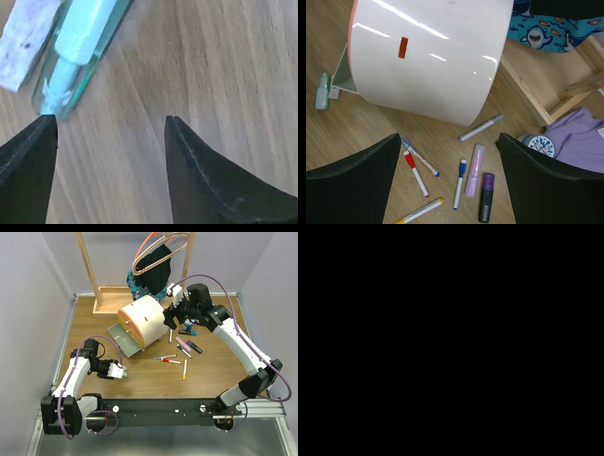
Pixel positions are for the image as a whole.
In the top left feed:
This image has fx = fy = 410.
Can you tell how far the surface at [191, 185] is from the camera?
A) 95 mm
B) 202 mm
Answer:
A
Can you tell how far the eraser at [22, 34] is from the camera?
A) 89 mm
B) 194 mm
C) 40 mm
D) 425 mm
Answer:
B
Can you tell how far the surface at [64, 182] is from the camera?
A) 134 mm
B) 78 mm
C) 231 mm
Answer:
C
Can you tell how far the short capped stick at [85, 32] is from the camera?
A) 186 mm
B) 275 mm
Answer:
A
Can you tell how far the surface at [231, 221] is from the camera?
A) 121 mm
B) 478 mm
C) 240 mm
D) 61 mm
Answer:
D
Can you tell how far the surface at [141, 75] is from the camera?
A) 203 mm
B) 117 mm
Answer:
A
